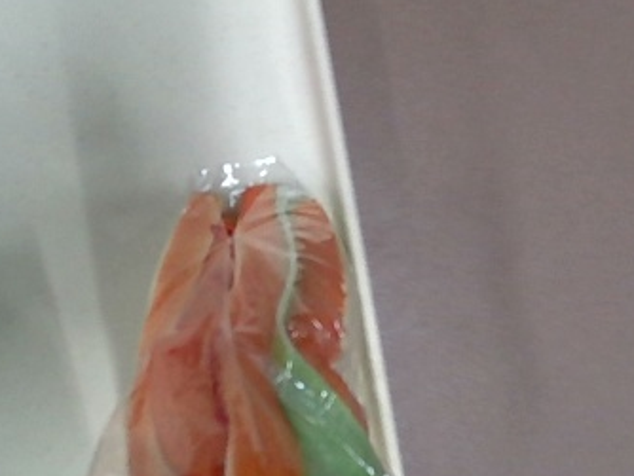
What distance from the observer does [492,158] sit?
0.741ft

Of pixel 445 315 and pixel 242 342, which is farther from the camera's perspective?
pixel 445 315

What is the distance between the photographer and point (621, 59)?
23.0cm

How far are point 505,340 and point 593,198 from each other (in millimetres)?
53

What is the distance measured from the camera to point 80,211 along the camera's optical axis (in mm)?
209

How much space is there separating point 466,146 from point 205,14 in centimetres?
8.8

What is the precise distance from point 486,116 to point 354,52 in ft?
0.149

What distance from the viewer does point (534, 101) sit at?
227 mm

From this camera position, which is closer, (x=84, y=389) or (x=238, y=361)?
(x=238, y=361)

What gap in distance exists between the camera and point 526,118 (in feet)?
0.743

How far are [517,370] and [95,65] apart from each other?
157mm

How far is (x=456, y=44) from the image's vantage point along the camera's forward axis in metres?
0.222

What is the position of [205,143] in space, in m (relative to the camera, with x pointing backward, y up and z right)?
(-0.213, 0.028, -0.033)

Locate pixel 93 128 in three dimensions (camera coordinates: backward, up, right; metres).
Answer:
(-0.208, 0.032, -0.064)

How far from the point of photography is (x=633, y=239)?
234mm

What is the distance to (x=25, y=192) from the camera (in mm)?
207

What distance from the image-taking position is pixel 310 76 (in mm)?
216

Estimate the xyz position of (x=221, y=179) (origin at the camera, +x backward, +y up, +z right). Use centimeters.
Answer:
(-21.3, 1.7, -2.8)

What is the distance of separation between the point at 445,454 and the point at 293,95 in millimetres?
120

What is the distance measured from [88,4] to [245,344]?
0.408 feet
